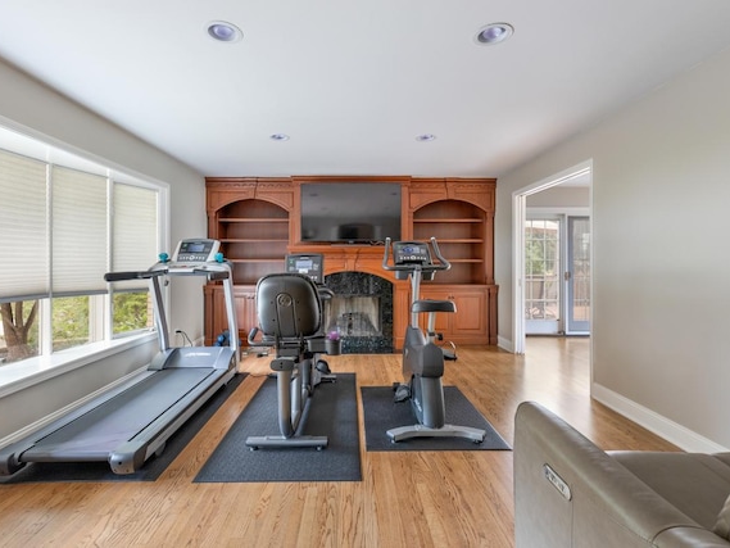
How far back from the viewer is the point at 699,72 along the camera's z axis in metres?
2.31

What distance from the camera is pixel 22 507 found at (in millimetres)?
1701

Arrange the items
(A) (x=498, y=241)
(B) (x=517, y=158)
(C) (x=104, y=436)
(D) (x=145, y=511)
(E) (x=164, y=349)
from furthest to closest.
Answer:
(A) (x=498, y=241), (B) (x=517, y=158), (E) (x=164, y=349), (C) (x=104, y=436), (D) (x=145, y=511)

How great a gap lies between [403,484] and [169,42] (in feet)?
9.13

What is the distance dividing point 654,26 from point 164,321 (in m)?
4.31

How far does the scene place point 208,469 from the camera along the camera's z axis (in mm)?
2044

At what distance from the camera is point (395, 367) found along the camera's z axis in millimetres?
4186

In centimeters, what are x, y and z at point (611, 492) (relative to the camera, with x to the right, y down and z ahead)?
(54, 48, 79)

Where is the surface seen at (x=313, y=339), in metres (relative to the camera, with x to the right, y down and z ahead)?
(-0.37, 0.46, 2.48)

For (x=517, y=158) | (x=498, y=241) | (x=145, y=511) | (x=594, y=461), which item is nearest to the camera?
(x=594, y=461)

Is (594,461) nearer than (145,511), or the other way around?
(594,461)

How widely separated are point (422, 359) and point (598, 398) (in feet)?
6.44

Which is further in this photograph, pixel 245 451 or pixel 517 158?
pixel 517 158

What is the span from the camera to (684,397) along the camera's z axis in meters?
2.42

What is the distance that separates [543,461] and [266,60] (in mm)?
2446

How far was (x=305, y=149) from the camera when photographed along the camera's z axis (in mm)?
3842

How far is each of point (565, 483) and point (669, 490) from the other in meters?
0.56

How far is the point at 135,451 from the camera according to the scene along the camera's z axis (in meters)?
1.93

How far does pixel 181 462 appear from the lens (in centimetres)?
212

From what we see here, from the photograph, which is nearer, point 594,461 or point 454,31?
point 594,461

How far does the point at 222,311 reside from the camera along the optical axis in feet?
16.5

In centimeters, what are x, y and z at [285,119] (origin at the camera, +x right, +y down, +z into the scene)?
(-70, -134, 304)

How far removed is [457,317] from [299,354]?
339cm
